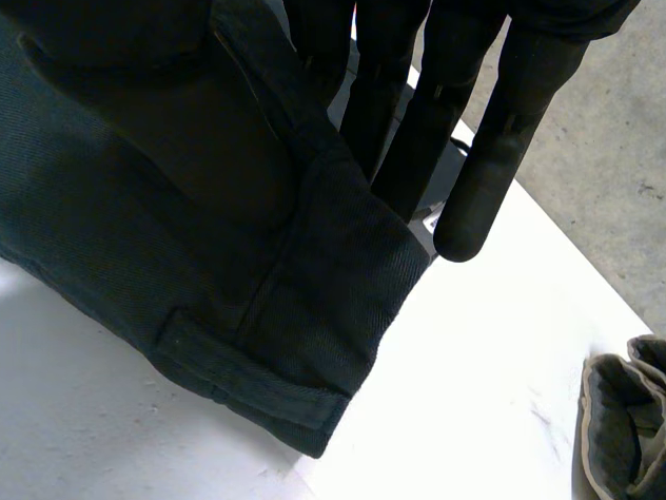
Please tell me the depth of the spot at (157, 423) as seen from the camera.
~14.7 centimeters
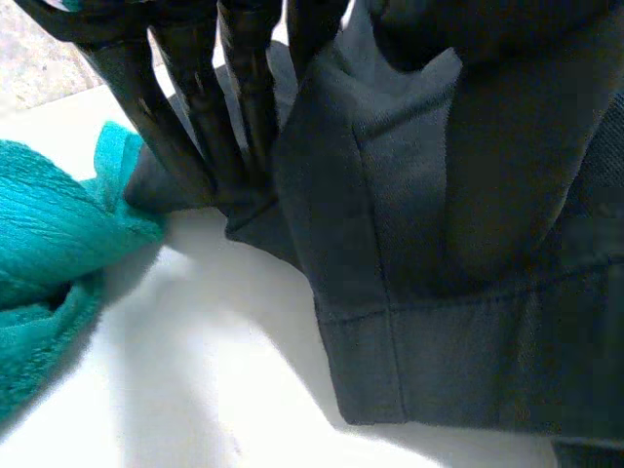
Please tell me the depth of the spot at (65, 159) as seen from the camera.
~34.5 centimeters
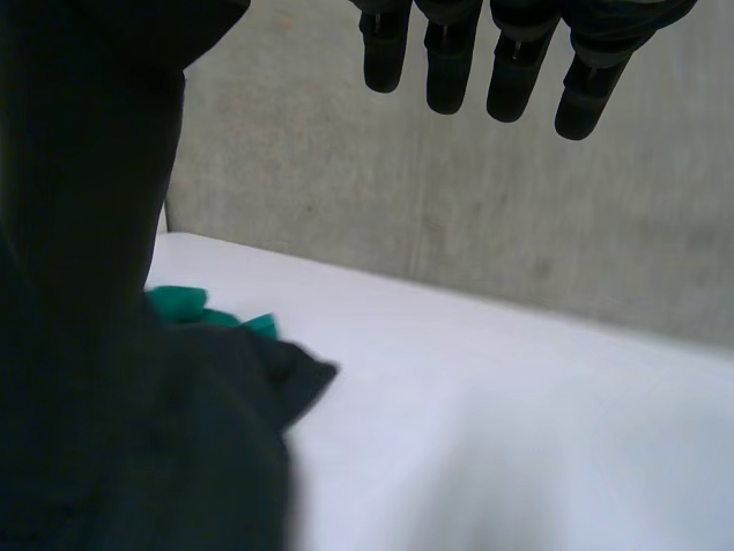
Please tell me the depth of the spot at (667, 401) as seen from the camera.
~52.1 centimeters
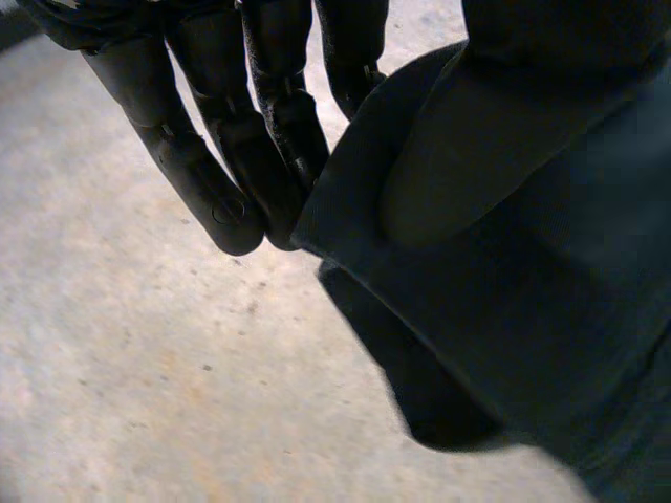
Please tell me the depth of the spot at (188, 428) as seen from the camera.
~54.3 centimeters
